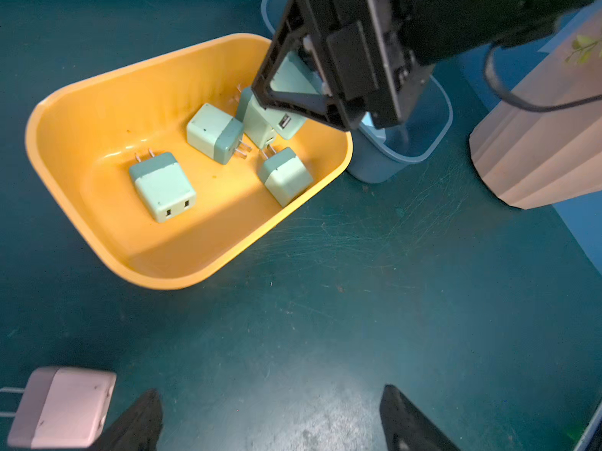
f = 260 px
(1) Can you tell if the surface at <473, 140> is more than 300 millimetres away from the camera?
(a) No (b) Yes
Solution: b
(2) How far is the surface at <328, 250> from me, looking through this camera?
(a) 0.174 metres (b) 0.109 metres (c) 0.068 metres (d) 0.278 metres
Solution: d
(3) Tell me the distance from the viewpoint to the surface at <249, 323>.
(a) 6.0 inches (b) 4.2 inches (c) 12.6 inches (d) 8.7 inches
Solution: d
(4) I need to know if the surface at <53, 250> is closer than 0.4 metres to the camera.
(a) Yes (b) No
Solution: a
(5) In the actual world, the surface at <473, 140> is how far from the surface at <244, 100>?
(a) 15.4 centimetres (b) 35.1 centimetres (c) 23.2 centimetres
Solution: b
